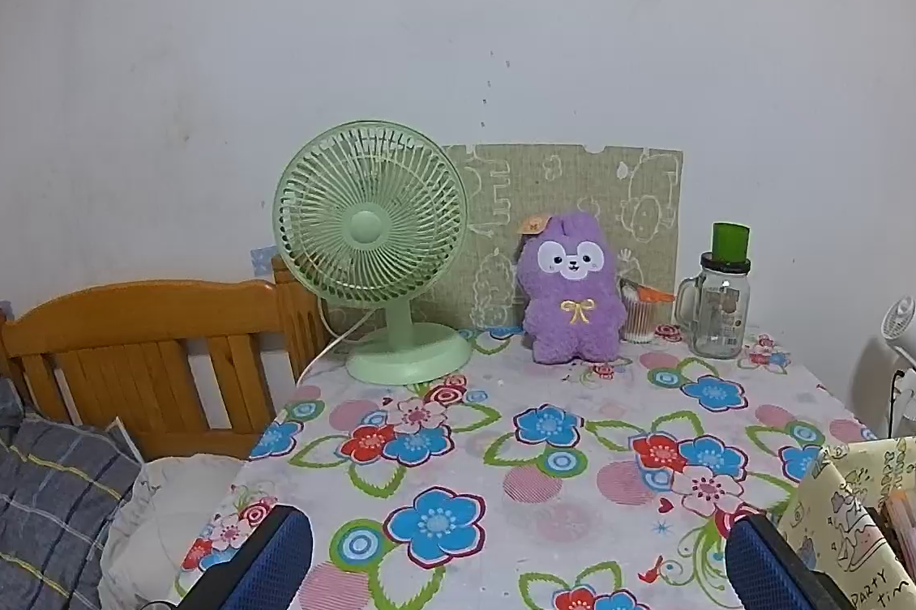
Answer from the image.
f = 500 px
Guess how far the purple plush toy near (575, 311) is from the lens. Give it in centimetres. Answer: 64.2cm
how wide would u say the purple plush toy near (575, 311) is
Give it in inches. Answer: 4.8in
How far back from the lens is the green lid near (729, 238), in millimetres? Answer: 607mm
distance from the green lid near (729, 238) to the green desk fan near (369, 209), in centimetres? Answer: 45.3cm
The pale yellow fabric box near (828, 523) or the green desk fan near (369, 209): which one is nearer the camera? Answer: the pale yellow fabric box
